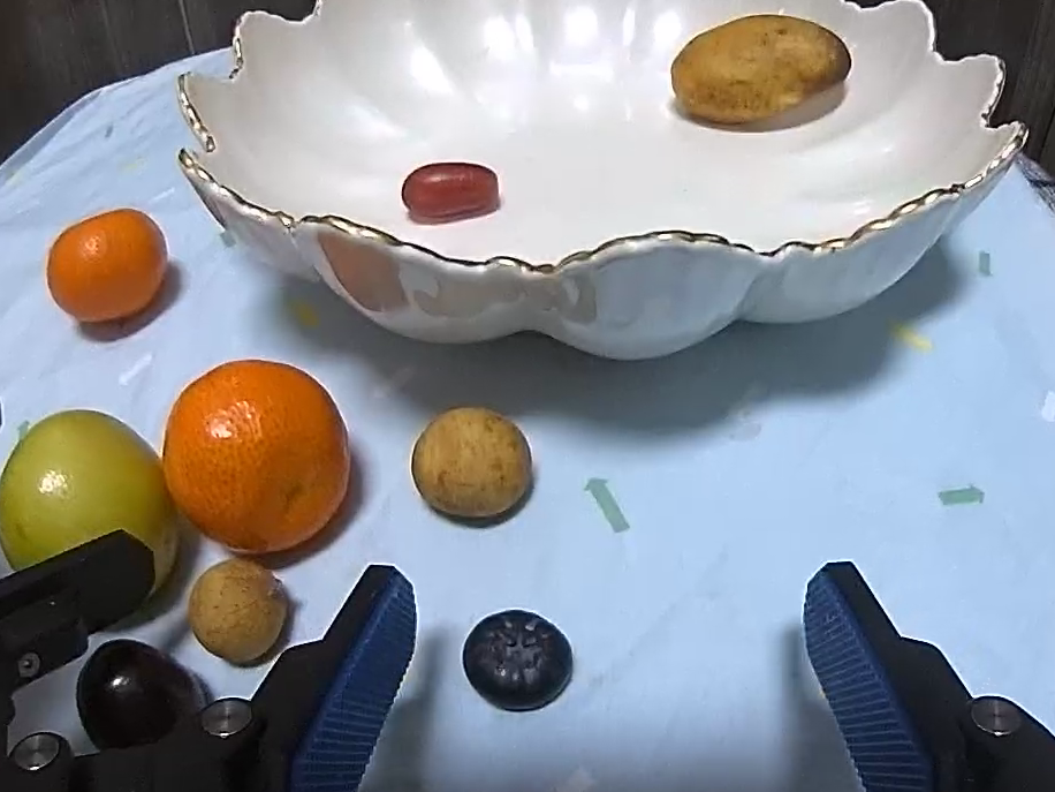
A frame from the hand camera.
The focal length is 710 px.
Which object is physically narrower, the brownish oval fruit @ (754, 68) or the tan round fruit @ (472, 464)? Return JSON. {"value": "tan round fruit"}
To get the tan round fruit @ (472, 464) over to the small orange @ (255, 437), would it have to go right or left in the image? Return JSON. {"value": "left"}
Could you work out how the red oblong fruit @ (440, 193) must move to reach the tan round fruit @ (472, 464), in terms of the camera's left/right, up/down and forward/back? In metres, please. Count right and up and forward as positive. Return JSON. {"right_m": 0.027, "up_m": -0.082, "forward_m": -0.074}
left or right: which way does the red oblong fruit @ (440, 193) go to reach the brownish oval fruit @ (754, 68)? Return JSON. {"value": "right"}
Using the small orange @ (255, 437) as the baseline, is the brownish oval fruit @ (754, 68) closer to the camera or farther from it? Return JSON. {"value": "farther"}
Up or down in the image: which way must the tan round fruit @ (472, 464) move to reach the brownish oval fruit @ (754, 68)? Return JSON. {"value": "up"}
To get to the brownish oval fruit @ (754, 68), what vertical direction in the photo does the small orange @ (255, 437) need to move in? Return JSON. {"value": "up"}
